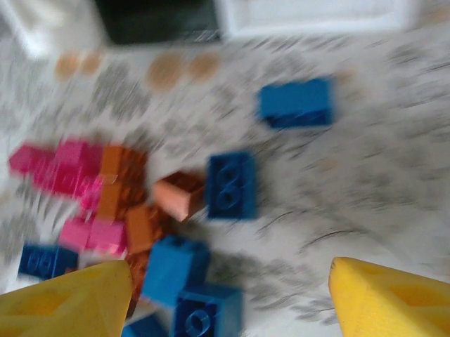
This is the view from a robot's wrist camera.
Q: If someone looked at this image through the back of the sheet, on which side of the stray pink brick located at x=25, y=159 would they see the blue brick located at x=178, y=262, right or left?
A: Left
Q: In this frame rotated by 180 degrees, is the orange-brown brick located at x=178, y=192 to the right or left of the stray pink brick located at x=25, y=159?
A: Left
